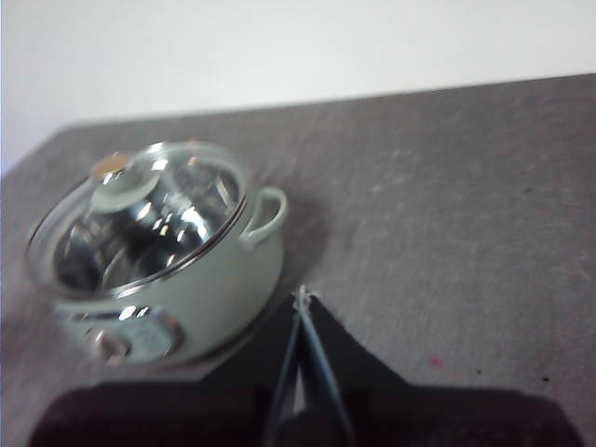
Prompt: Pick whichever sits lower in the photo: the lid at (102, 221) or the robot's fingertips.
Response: The robot's fingertips.

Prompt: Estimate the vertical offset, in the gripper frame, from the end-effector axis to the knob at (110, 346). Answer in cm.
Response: Down by 17cm.

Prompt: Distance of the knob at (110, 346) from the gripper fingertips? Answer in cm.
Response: 32cm.

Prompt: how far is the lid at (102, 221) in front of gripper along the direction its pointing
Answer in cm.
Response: 35cm.

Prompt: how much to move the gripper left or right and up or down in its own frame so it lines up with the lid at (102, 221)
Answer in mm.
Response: Left by 240mm, then down by 108mm.

